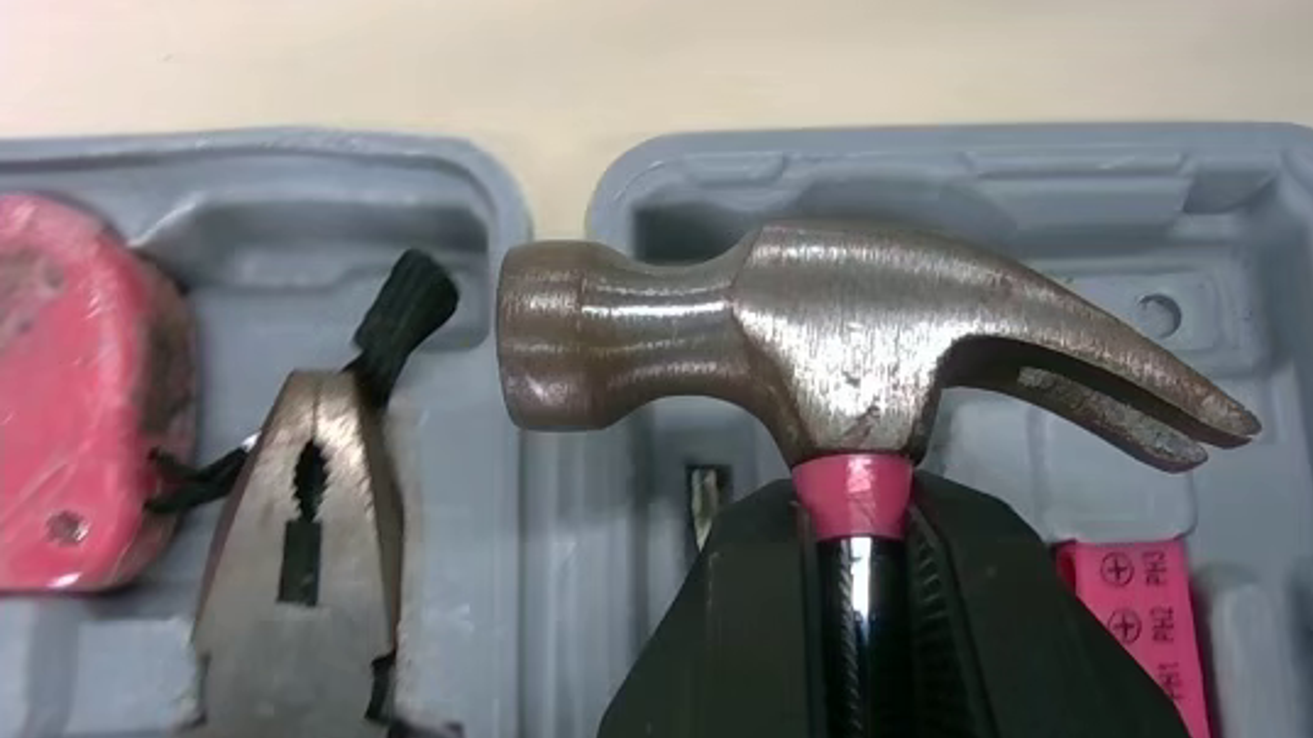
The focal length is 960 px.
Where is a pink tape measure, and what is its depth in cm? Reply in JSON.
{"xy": [72, 426], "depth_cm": 13.6}
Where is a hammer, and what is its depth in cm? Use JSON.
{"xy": [832, 340], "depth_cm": 9.5}
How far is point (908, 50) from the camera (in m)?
0.171
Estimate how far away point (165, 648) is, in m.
0.136
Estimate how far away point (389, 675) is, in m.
0.135
